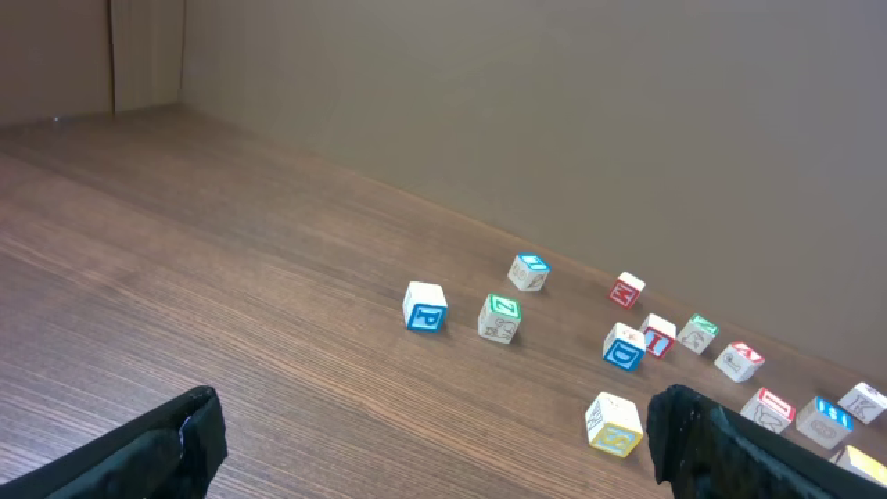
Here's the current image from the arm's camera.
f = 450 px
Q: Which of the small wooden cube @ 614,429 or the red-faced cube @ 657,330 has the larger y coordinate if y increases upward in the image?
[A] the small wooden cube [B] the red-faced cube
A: [B]
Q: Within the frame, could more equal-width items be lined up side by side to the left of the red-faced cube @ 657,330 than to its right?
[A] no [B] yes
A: [B]
